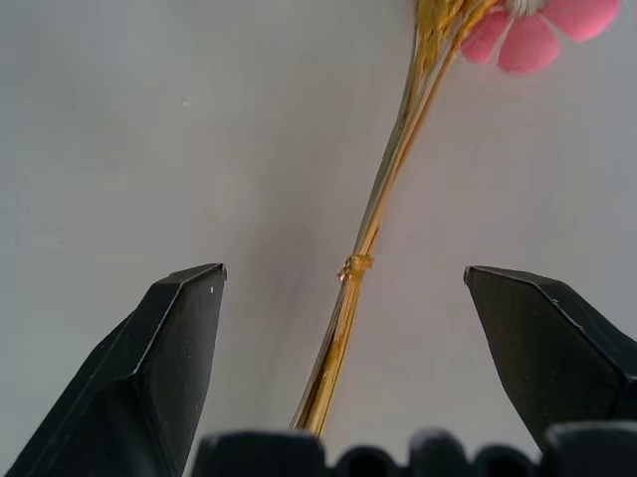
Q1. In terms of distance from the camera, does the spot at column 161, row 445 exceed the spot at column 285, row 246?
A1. No.

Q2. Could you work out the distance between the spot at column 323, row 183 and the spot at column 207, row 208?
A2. 44 mm.

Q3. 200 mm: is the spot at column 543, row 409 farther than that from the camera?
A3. No.

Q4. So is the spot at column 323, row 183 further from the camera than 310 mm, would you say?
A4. No.

